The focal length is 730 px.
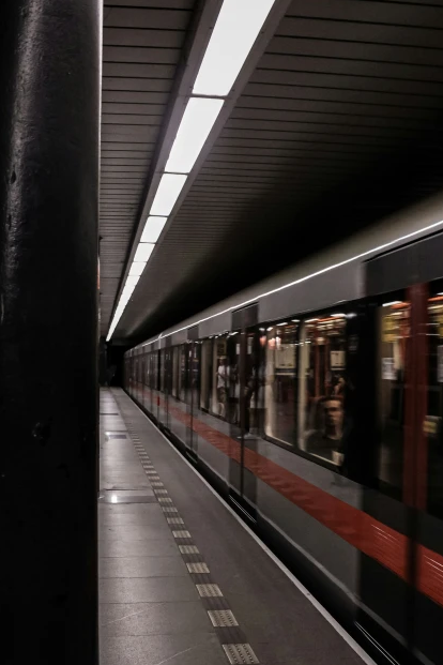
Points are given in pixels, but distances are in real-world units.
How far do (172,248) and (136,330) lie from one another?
23.7m

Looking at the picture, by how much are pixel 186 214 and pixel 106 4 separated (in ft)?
16.8

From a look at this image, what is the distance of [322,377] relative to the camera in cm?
492

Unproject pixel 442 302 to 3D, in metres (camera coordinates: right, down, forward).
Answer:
(0.98, -0.13, 3.24)

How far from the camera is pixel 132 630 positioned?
4.20 metres

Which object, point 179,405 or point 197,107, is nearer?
point 197,107

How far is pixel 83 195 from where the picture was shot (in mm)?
1131

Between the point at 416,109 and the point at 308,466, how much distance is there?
266cm

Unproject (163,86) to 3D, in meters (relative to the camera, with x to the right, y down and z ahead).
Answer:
(-0.38, -1.61, 4.85)

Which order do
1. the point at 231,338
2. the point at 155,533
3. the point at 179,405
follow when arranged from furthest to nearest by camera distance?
the point at 179,405
the point at 231,338
the point at 155,533

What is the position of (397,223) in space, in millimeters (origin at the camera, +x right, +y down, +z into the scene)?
(1028, -636, 4298)

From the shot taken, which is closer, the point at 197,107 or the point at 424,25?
the point at 424,25

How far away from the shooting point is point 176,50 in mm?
4272

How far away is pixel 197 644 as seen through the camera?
3981 mm

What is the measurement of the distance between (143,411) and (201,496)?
53.5ft

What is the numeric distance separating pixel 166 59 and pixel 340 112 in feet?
5.04

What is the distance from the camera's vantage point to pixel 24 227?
106 centimetres

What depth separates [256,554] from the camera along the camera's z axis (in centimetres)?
590

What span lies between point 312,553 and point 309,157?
342 centimetres

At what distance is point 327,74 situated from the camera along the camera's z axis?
4639mm

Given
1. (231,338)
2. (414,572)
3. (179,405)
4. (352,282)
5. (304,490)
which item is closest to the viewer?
(414,572)

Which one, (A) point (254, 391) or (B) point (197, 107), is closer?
(B) point (197, 107)

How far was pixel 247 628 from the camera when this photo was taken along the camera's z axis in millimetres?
4260
